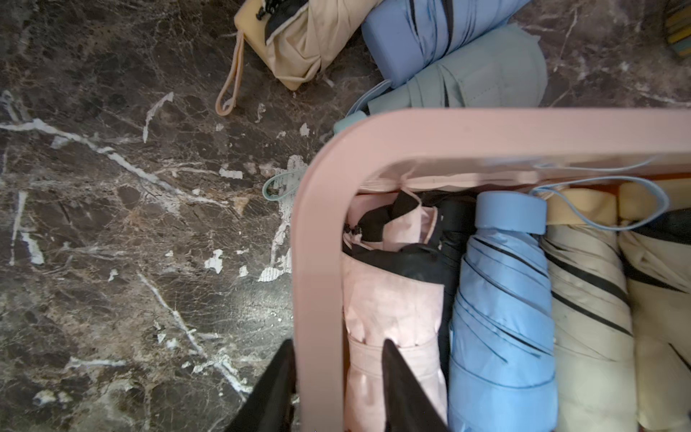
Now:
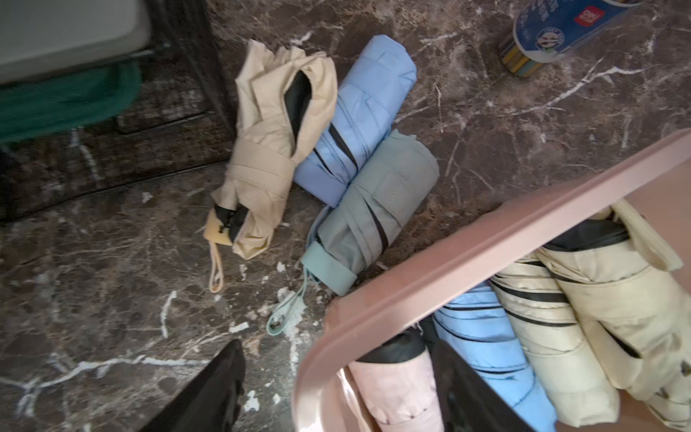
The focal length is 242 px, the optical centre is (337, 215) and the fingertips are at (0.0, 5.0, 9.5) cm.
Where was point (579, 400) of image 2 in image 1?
[595, 416]
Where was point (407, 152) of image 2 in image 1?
[521, 52]
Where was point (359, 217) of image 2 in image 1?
[429, 101]
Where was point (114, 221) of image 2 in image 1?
out of view
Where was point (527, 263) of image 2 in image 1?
[608, 245]
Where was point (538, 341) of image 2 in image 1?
[578, 336]
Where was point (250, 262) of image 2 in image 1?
[272, 106]
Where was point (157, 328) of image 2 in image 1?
[137, 125]
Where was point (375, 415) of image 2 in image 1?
[350, 330]
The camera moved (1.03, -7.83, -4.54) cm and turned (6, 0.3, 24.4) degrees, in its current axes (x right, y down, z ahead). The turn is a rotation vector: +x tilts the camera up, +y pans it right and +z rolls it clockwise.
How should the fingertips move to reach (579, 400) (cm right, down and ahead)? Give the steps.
Match in image 1: (595, 416)
Lens distortion: small
With the camera's turn undone = (595, 416) rotated by (-6, -0.3, -24.4) degrees = (680, 322)
Disparity in x = 680 - 579 = 101 px
Pixels from centre = 680 - 337 = 343 px
Depth = (focal length * move right - pixels from centre * move ahead) / disparity = (242 * 1.03 - 343 * (-4.54)) / 101 = (249.26 - (-1557.22)) / 101 = 1806.48 / 101 = 17.9 cm
Right of the camera ≈ 17.9 cm
Down from the camera ≈ 12.8 cm
From the fingertips = (right, down, depth) - fingertips = (17.9, 12.8, 17.9) - (0.0, 5.0, 9.5) = (17.9, 7.8, 8.4) cm
Between the fingers? no
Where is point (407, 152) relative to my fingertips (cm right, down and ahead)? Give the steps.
Match in image 1: (521, 52)
Lens distortion: small
With the camera's turn undone = (521, 52) rotated by (-6, -0.3, -24.4) degrees = (433, 32)
Disparity in y = 32 - 152 = -120 px
Pixels from centre = 32 - 215 = -183 px
Depth = (focal length * move down - pixels from centre * move ahead) / disparity = (242 * (-7.83) - (-183) * (-4.54)) / (-120) = (-1894.86 - 830.82) / (-120) = -2725.68 / (-120) = 22.7 cm
Right of the camera ≈ 6.5 cm
Down from the camera ≈ -5.5 cm
From the fingertips = (right, down, depth) - fingertips = (6.5, -5.5, 22.7) - (0.0, 5.0, 9.5) = (6.5, -10.5, 13.2) cm
Between the fingers? no
